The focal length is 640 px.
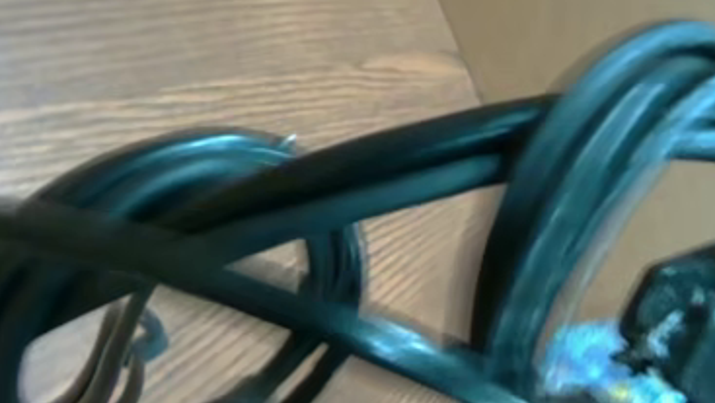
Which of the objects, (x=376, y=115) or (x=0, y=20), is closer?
(x=0, y=20)

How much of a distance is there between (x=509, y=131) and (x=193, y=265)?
0.051m

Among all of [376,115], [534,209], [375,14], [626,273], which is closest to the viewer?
[534,209]

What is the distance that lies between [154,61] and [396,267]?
0.300 m

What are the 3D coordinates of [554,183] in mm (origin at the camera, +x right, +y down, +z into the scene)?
(28, -3, 88)

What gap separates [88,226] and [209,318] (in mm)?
380

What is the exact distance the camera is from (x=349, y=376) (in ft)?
1.820

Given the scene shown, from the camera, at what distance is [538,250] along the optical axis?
89mm

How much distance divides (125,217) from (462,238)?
67.6 cm

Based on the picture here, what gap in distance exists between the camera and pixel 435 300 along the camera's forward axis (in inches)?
26.82

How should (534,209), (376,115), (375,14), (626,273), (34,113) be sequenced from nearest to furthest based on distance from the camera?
(534,209) → (34,113) → (376,115) → (375,14) → (626,273)

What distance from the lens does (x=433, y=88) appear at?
2.664ft

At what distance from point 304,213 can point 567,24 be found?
0.800 meters

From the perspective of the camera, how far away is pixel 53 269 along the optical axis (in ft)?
0.347

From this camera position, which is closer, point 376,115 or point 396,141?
point 396,141

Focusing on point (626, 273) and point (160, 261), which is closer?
point (160, 261)

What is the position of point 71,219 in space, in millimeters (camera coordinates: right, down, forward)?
(-44, 3, 103)

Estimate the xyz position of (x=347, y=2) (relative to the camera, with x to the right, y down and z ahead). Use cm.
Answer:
(-1.0, -22.6, 72.0)

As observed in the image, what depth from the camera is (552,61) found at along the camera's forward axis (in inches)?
32.73

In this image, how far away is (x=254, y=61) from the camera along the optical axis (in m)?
0.581

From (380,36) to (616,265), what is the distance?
1.483 ft

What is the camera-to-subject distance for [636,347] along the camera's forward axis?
10.7 centimetres

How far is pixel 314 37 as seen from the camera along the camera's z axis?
2.158 feet
